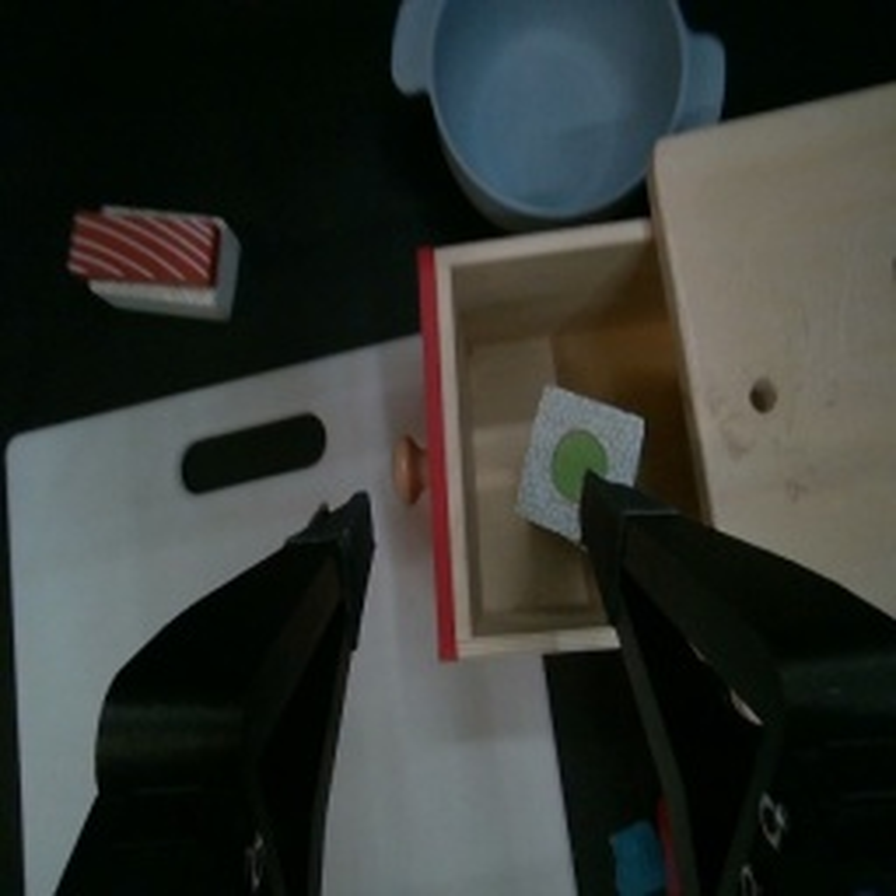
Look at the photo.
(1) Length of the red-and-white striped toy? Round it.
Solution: 9 centimetres
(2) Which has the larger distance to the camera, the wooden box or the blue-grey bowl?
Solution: the blue-grey bowl
